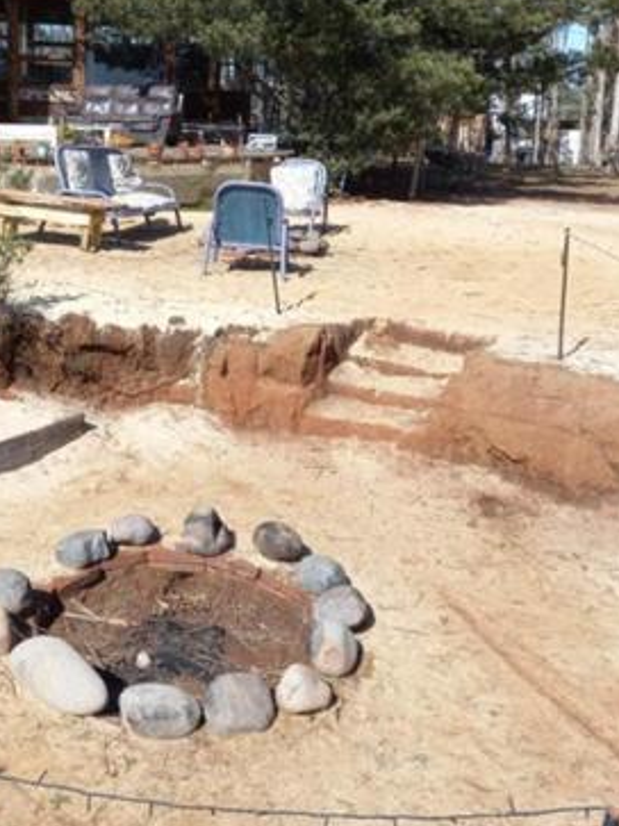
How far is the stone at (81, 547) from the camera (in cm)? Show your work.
Opposite edges: (54, 550), (115, 550)
Real span ≈ 27.8 cm
Apparent span = 115 - 54 = 61 px
Focal length ≈ 1030 px
Distance from the camera = focal length × real span / apparent span = 1030 × 27.8 / 61 = 469.4 cm
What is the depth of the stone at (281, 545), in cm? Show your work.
Opposite edges: (254, 548), (309, 548)
Real span ≈ 26.1 cm
Apparent span = 309 - 254 = 55 px
Distance from the camera = focal length × real span / apparent span = 1030 × 26.1 / 55 = 488.8 cm
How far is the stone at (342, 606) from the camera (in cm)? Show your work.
Opposite edges: (312, 611), (372, 611)
Real span ≈ 25.4 cm
Apparent span = 372 - 312 = 60 px
Distance from the camera = focal length × real span / apparent span = 1030 × 25.4 / 60 = 436.0 cm
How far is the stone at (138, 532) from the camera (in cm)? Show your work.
Opposite edges: (107, 532), (161, 532)
Real span ≈ 25.7 cm
Apparent span = 161 - 107 = 54 px
Distance from the camera = focal length × real span / apparent span = 1030 × 25.7 / 54 = 490.2 cm
